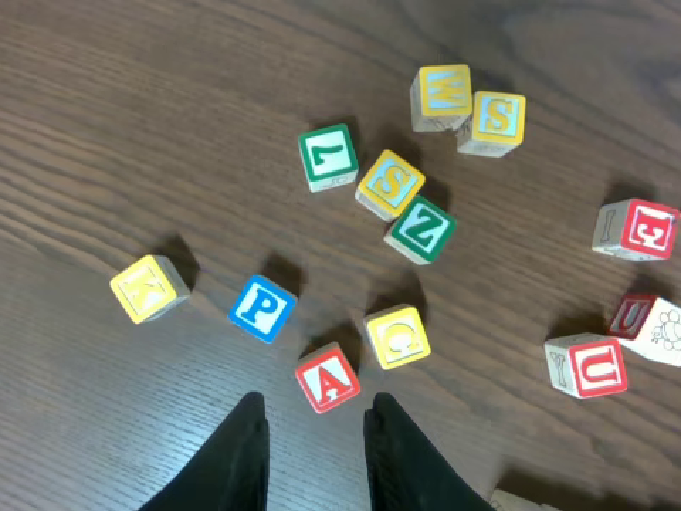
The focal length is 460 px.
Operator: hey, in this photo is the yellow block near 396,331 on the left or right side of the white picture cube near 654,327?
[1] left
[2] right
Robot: 1
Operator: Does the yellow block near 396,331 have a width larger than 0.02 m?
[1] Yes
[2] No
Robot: 1
